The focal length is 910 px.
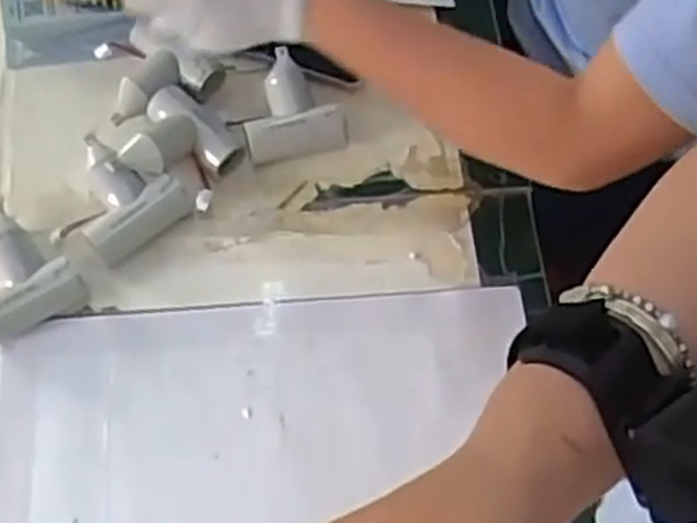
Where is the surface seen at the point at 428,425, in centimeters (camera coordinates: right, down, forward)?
(5.6, 11.5, 64.2)

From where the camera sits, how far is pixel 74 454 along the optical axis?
623 mm

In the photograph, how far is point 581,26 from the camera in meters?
0.746

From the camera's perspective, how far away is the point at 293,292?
0.672 metres

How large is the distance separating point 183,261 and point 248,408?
0.397 feet

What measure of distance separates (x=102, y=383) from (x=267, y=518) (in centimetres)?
14.7

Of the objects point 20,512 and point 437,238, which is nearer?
point 20,512

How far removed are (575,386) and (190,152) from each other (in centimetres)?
42.7

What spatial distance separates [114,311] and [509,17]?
1.465 ft

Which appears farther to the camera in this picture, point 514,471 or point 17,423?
point 17,423

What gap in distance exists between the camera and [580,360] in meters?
0.319

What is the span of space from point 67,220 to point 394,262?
247 mm

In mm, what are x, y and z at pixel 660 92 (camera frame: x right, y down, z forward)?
(195, -105, 564)

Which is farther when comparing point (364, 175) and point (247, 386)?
point (364, 175)

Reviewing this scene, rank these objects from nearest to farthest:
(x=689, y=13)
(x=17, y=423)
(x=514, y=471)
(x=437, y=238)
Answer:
(x=514, y=471) < (x=689, y=13) < (x=17, y=423) < (x=437, y=238)

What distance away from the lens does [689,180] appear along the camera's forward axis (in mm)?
384

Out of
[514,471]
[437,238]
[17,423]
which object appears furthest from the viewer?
[437,238]

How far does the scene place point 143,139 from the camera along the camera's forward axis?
2.135 feet

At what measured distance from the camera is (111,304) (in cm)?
66.0

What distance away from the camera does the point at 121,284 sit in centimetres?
66.1

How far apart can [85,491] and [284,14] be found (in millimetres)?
345

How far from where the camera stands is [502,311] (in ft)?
2.203

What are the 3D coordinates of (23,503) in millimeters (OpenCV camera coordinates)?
(-214, 159, 606)
